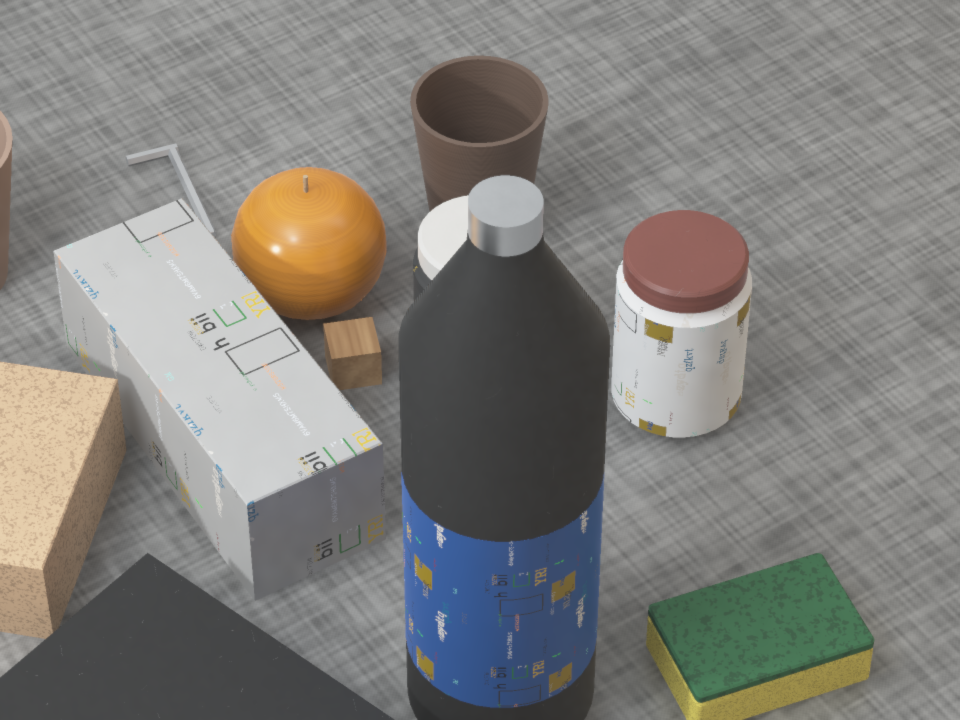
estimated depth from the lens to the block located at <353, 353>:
153 cm
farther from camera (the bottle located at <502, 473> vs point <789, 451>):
point <789, 451>
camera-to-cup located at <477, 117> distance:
161 cm
